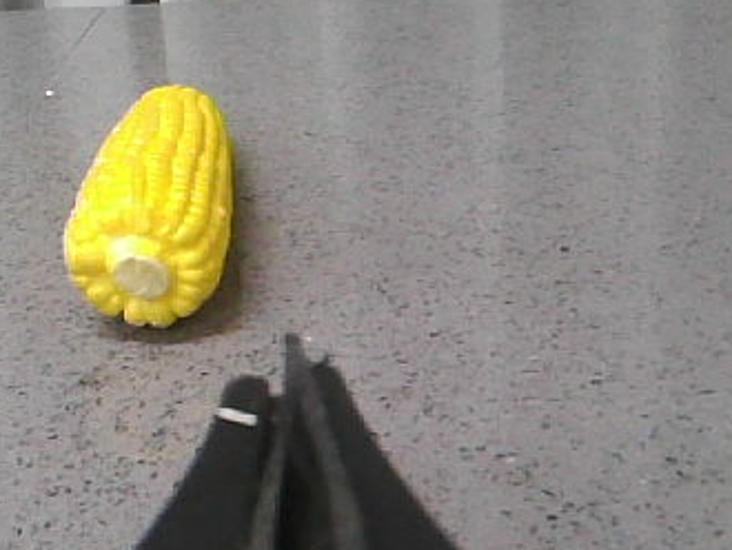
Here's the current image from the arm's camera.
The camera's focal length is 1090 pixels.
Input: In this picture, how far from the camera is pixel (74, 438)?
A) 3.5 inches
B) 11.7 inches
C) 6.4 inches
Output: B
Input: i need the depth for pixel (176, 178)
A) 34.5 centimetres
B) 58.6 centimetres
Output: A
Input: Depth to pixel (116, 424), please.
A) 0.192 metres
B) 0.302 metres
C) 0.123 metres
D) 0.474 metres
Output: B
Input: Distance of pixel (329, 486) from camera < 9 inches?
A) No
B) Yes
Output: B
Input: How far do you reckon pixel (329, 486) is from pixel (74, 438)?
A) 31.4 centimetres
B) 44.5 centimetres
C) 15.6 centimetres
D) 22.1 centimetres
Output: D
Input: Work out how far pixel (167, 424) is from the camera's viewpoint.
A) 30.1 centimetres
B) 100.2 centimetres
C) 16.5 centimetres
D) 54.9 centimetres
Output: A
